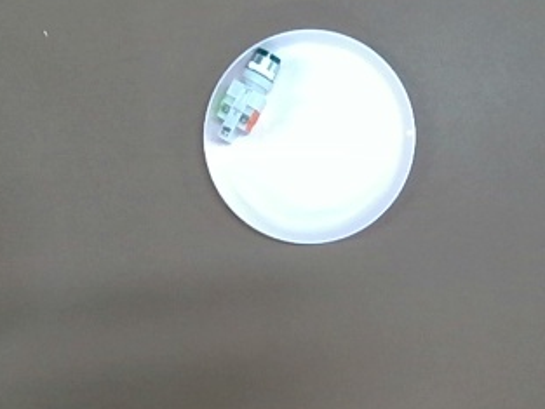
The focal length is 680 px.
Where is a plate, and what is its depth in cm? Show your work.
Pixel: (322, 162)
Edges: (309, 30), (309, 242)
Size in the image = 242 - 30 = 212 px
Physical size ≈ 18.4 cm
Depth = focal length * physical size / size in the image = 680 * 18.4 / 212 = 59.0 cm
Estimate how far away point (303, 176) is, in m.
0.605
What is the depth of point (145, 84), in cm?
59.9
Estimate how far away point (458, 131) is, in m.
0.597
